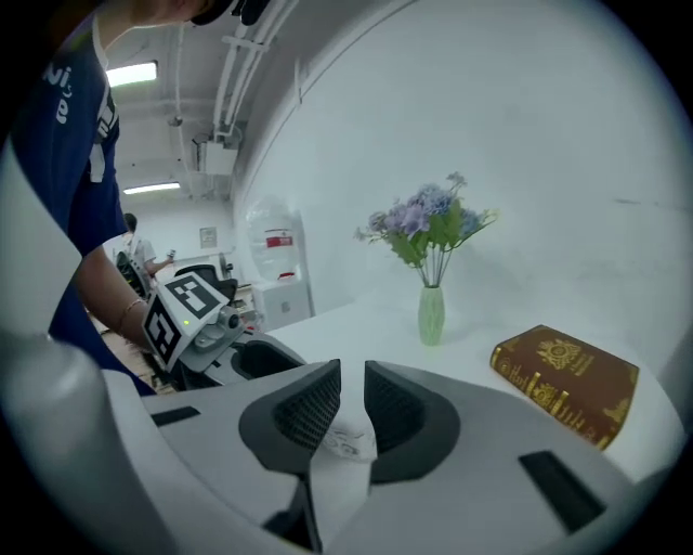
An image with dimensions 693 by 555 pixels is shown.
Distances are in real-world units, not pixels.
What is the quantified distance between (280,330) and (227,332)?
0.357m

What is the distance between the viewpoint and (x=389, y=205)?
53.5 cm

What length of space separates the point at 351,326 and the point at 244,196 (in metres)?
3.148

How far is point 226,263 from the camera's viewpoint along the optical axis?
3.694 meters

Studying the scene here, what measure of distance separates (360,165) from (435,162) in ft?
1.041

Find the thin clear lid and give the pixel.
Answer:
[343,446]

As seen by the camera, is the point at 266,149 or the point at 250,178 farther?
the point at 250,178

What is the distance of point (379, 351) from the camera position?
13.36 inches

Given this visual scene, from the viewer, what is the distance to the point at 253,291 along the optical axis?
3.212 feet

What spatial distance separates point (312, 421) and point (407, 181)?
0.594 metres

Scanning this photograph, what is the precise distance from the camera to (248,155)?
2097 mm

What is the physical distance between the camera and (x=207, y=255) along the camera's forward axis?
3542mm

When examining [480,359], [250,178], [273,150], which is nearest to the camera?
[480,359]

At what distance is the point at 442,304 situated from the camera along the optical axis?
0.306 metres

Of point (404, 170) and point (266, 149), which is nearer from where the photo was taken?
point (404, 170)

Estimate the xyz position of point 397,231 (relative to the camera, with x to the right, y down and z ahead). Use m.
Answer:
(0.093, -0.088, 0.296)

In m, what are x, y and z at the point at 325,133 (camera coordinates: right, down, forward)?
(-0.126, -0.781, 0.712)

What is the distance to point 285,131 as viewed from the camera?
105.7 cm
